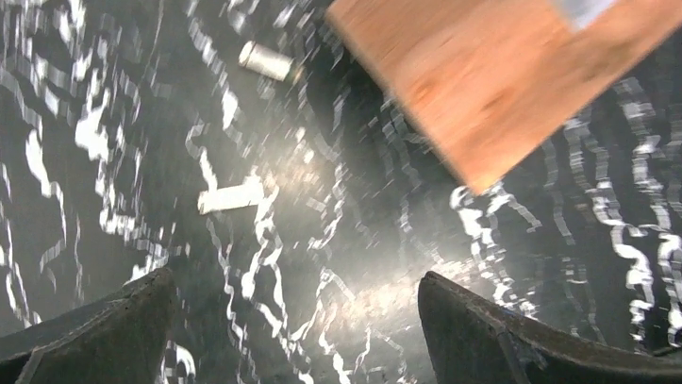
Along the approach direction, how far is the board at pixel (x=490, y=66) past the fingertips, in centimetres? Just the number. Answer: 27.6
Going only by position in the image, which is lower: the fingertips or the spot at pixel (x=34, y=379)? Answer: the spot at pixel (x=34, y=379)
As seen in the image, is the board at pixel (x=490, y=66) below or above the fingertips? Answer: above
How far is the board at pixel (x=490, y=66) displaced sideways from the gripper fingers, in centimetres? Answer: right 17.8
